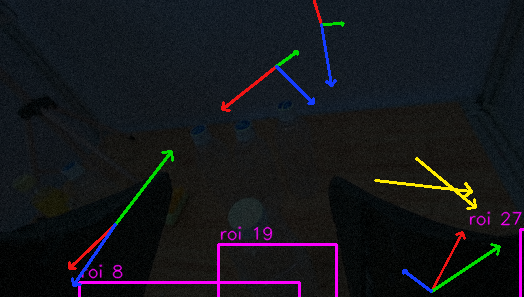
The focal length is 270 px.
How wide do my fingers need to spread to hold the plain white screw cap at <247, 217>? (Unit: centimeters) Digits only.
3.8
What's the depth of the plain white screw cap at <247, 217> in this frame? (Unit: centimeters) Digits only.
27.0
